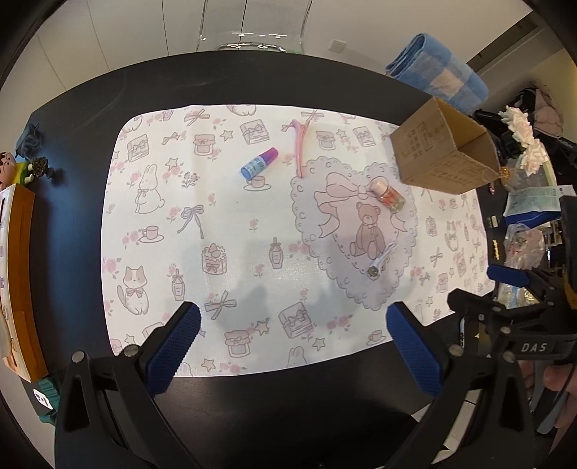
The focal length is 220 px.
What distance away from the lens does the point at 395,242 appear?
1.034 ft

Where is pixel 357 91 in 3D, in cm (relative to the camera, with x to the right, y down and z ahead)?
(12.9, -29.6, 35.7)

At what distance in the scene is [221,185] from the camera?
10.67 inches

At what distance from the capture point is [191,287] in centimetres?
24.4

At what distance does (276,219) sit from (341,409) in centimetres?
29.5

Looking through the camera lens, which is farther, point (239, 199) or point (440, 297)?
point (440, 297)

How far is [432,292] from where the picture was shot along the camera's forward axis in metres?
0.322

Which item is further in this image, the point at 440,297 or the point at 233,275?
the point at 440,297

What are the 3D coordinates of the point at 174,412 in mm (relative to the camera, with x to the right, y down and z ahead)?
(-163, 239, 204)

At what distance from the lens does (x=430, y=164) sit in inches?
10.45

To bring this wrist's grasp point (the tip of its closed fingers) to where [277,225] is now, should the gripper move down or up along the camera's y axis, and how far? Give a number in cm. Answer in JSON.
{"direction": "up", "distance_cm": 5.3}

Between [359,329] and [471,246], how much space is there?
329 mm

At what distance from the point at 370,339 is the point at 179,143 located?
1.289 ft

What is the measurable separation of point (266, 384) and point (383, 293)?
0.206m

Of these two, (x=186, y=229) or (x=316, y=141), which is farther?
(x=316, y=141)

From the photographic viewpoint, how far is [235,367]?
238 millimetres

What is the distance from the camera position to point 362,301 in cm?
28.9

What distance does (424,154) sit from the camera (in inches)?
10.69

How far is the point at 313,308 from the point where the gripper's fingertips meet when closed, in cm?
15.3

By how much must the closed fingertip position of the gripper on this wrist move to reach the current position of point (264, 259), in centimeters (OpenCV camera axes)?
(-3.3, -1.1, 13.8)

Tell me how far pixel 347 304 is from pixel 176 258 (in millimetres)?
229

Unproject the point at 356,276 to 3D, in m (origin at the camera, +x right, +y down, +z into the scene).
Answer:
(0.088, 0.050, 0.292)

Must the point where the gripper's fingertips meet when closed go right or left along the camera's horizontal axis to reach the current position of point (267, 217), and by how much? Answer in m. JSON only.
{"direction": "left", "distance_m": 0.032}

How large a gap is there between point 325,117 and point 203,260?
28.9cm

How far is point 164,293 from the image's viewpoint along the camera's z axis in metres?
0.235
